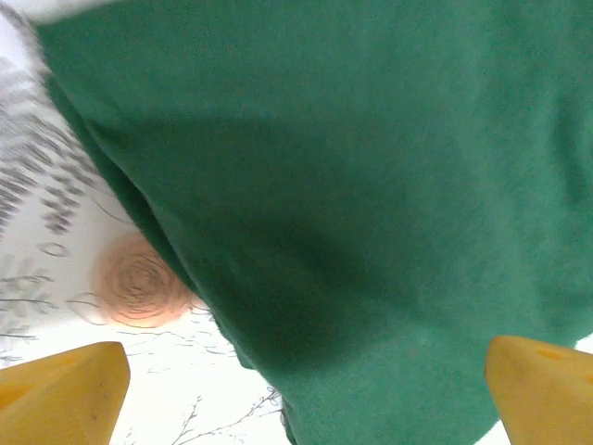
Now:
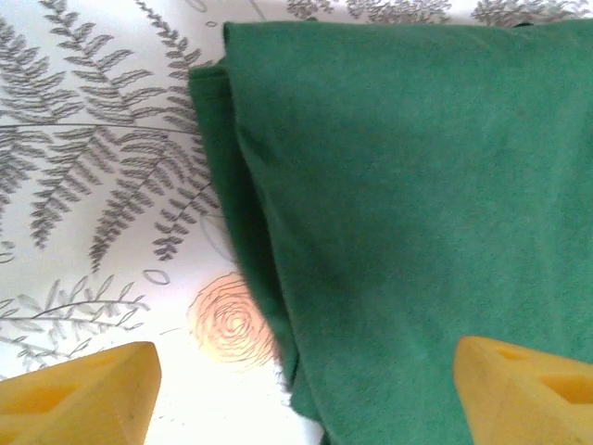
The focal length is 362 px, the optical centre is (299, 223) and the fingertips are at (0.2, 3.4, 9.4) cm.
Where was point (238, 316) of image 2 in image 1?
[145, 274]
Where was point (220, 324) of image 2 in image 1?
[126, 284]
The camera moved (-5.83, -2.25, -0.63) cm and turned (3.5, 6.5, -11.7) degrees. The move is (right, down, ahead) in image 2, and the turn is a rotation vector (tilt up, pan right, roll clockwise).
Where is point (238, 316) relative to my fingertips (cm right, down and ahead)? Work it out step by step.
Same point in image 1: (145, 274)
Lens distortion: small
Without the rotation = (145, 274) rotated by (-3.5, -6.5, 11.7) degrees = (82, 261)
Disparity in x = 82 - 238 = -156 px
Pixels from centre = 82 - 299 = -217 px
Depth = (focal length * move right - pixels from centre * move ahead) / disparity = (362 * (-5.83) - (-217) * (-0.63)) / (-156) = (-2110.46 - 136.71) / (-156) = -2247.17 / (-156) = 14.4 cm
Right of the camera = (x - centre x) * depth / focal length = (238 - 299) * 14.4 / 362 = -2.4 cm
Down from the camera = (y - centre y) * depth / focal length = (316 - 223) * 14.4 / 362 = 3.7 cm
Offset = (right, down, depth) - fingertips = (-2.4, 3.7, 14.4) - (0.2, 3.4, 9.4) = (-2.6, 0.3, 5.0) cm
Between the fingers? no
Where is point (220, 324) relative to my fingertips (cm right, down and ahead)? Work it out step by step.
Same point in image 1: (126, 284)
Lens distortion: small
Without the rotation = (126, 284) rotated by (-3.5, -6.5, 11.7) degrees = (59, 268)
Disparity in x = 59 - 220 = -161 px
Pixels from centre = 59 - 299 = -240 px
Depth = (focal length * move right - pixels from centre * move ahead) / disparity = (362 * (-5.83) - (-240) * (-0.63)) / (-161) = (-2110.46 - 151.2) / (-161) = -2261.66 / (-161) = 14.0 cm
Right of the camera = (x - centre x) * depth / focal length = (220 - 299) * 14.0 / 362 = -3.1 cm
Down from the camera = (y - centre y) * depth / focal length = (324 - 223) * 14.0 / 362 = 3.9 cm
Offset = (right, down, depth) - fingertips = (-3.1, 3.9, 14.0) - (0.2, 3.4, 9.4) = (-3.3, 0.5, 4.6) cm
Between the fingers? no
